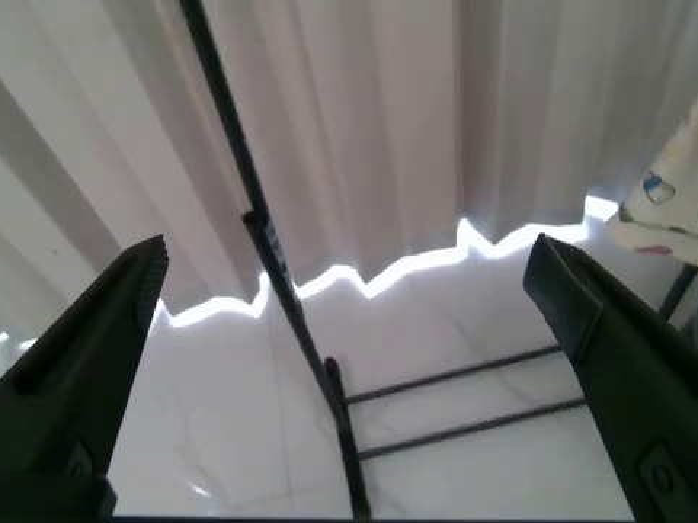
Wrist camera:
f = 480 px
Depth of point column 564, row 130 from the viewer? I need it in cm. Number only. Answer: 120.0
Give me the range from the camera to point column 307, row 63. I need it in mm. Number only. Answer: 958
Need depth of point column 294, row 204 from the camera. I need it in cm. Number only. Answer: 121.2
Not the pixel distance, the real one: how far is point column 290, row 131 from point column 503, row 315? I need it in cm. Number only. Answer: 72.8
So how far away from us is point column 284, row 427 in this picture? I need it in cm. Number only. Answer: 114.0
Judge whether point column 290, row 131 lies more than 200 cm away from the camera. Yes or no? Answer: no
